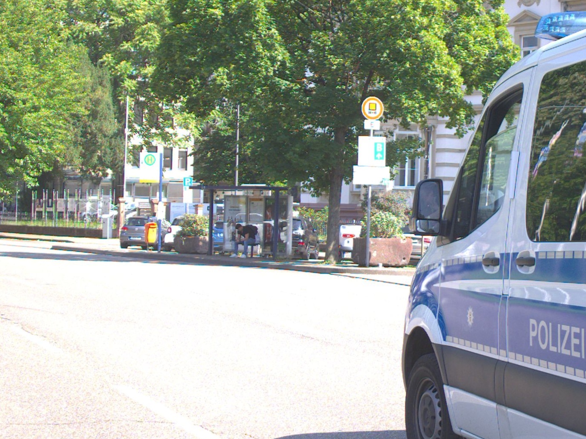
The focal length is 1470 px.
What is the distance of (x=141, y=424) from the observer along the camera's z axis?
10.4m

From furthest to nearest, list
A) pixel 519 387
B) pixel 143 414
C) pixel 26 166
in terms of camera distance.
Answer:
pixel 26 166, pixel 143 414, pixel 519 387

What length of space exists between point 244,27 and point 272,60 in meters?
1.17

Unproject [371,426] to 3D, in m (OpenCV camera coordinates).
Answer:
(0.55, 1.44, 10.33)

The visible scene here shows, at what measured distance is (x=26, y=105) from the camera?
75.8m

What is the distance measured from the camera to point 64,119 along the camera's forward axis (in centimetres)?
7686

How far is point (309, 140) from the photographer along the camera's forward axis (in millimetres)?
42260

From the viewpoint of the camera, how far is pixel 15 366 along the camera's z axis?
45.8 ft

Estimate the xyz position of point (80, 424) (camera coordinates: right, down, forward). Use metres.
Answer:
(-1.49, 1.42, 10.32)

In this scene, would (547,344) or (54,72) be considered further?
(54,72)

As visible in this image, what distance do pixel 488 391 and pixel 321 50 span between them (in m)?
36.9

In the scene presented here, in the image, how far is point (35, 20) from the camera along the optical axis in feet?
259

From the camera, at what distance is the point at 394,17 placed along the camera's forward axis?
39709 mm

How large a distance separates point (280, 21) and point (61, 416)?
2989 centimetres

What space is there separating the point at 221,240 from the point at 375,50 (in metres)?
12.7

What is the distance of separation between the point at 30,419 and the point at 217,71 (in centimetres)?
2901

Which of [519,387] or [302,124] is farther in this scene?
[302,124]

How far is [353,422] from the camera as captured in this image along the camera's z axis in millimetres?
10520

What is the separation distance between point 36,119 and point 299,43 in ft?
102

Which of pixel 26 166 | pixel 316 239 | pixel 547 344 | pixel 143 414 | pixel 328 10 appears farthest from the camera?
pixel 26 166

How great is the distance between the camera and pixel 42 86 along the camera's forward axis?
77.7m

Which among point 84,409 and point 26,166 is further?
point 26,166

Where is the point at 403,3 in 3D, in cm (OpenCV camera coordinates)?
(285, -556, 3813)
